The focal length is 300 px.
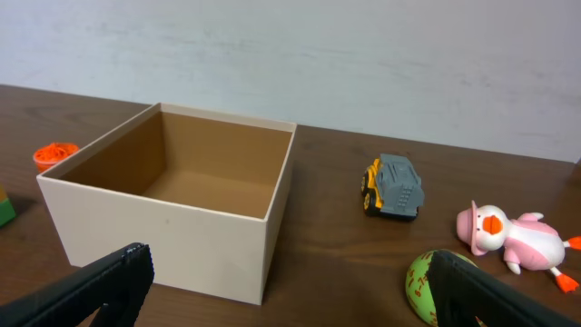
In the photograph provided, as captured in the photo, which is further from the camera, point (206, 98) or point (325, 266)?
point (206, 98)

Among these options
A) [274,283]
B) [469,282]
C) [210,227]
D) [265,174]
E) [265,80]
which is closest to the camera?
[469,282]

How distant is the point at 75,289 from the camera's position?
0.224 ft

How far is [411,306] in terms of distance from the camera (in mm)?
277

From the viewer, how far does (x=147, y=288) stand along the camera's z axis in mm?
97

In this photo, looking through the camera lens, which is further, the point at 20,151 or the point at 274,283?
the point at 20,151

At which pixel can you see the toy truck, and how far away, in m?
[393, 185], 0.339 m

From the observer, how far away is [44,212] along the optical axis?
33.3 centimetres

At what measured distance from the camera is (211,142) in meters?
0.397

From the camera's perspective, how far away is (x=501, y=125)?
0.564m

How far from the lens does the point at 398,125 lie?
0.587 meters

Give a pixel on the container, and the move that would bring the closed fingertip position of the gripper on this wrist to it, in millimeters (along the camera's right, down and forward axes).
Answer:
(163, 245), offset (-100, 33, 142)

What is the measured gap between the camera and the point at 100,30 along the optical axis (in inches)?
21.82

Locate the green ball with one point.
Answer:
[424,284]

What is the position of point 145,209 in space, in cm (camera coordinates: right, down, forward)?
(-10.6, 3.5, 21.9)

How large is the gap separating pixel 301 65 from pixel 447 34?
0.252 m

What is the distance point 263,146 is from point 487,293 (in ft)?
1.095

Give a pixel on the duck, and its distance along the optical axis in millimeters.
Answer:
(513, 238), 320 millimeters

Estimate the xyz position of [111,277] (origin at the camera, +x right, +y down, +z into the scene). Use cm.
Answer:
(-4.7, 3.1, 7.8)

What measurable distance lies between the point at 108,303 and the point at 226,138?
1.058 feet

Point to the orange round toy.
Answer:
(55, 152)

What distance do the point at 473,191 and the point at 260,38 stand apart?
17.36 inches
